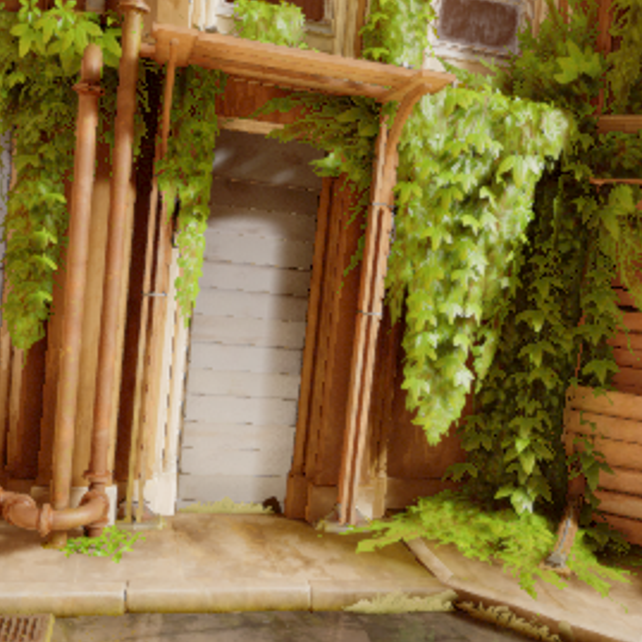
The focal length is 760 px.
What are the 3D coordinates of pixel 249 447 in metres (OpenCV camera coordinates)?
(-0.74, 1.33, 8.02)

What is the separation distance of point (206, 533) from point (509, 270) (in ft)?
13.4

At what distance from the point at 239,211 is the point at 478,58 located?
3.10 m

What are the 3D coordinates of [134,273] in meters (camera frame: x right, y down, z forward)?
(-1.77, -0.45, 7.32)

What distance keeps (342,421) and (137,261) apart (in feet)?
8.65

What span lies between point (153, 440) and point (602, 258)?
5.07 m

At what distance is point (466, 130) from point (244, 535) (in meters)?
4.59

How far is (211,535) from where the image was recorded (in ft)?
24.0

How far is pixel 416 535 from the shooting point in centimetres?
776

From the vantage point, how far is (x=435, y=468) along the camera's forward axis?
8.67m

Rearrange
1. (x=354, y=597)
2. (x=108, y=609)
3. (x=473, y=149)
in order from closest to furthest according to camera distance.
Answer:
(x=108, y=609), (x=354, y=597), (x=473, y=149)

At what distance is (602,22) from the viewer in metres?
8.17

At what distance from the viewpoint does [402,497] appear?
856 cm

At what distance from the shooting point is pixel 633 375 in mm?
8261

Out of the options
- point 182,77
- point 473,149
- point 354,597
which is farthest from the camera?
point 473,149

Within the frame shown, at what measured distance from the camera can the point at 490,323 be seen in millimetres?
8490

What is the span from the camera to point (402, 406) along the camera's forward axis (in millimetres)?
8497

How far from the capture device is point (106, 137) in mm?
6770

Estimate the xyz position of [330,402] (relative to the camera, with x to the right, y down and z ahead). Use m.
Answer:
(0.11, 0.85, 7.92)

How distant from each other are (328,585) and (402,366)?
9.22ft

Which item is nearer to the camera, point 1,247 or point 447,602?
point 447,602

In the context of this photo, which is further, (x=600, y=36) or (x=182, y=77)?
(x=600, y=36)

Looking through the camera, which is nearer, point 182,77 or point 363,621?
point 363,621
